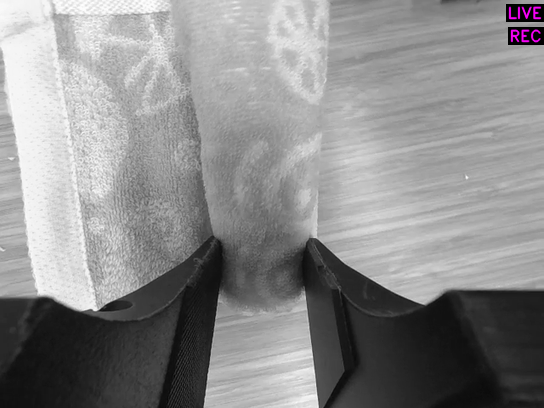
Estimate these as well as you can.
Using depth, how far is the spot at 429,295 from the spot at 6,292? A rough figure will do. 207 mm.
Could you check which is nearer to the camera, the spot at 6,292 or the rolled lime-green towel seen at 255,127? The rolled lime-green towel seen at 255,127.
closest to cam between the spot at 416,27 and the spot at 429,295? The spot at 416,27.
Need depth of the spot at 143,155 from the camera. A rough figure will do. 141 mm.
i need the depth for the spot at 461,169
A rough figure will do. 159 mm.
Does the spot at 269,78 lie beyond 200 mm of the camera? No.
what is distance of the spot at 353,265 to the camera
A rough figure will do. 165 mm.
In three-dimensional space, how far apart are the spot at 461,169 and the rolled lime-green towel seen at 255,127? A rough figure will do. 105 mm.
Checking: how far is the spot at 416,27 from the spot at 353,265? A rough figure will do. 112 mm.
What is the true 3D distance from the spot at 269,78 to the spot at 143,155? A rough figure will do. 63 mm.
